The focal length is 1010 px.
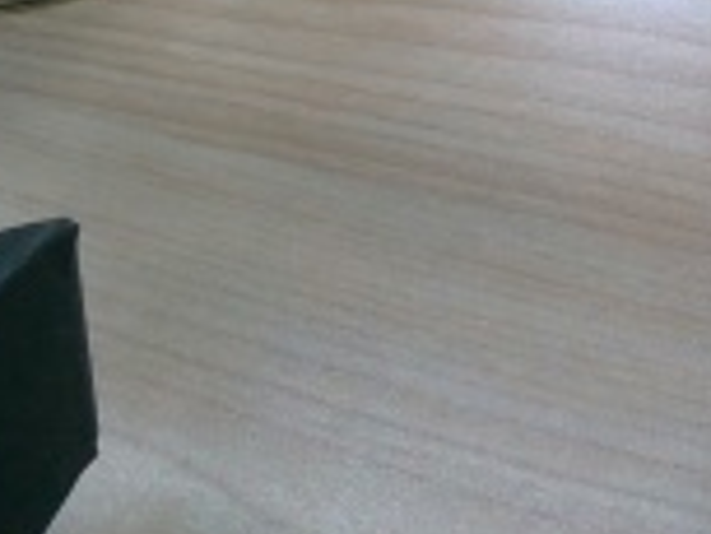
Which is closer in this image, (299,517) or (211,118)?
(299,517)

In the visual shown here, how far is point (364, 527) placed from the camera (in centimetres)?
11.2

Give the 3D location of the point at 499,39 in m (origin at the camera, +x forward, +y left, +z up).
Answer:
(0.153, -0.022, 0.035)

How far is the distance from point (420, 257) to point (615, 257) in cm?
2.6

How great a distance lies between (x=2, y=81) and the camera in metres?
0.15

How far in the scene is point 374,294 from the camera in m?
0.13

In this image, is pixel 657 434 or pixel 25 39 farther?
pixel 25 39

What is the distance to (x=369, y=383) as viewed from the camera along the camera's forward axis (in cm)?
12.1

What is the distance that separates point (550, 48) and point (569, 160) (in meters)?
0.02

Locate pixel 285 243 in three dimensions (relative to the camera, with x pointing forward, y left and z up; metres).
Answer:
(0.132, 0.008, 0.003)

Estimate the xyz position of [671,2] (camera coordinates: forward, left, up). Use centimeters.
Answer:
(15.8, -5.2, 4.3)

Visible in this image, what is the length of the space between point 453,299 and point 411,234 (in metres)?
0.01

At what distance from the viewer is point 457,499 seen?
0.373 feet

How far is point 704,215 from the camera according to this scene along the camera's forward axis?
0.442 feet

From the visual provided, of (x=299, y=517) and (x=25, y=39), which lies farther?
(x=25, y=39)

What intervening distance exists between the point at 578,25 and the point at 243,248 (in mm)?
65

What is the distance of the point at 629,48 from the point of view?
0.15m

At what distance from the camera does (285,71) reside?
148mm

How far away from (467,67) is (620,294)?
0.04 meters

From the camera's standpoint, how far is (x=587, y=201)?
13.6cm

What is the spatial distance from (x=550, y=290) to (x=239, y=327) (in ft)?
0.13
